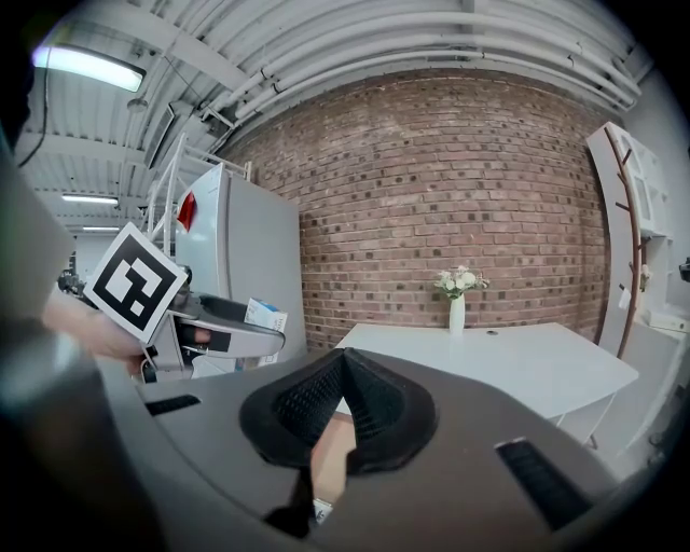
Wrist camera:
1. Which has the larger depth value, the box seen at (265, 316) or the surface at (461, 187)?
the surface at (461, 187)
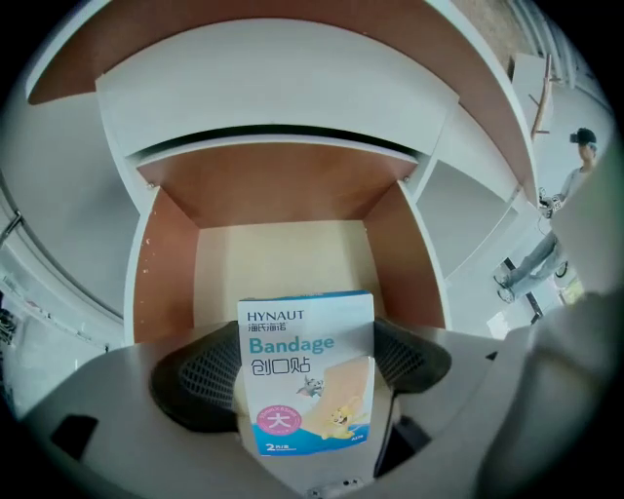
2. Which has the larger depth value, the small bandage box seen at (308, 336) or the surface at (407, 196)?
the surface at (407, 196)
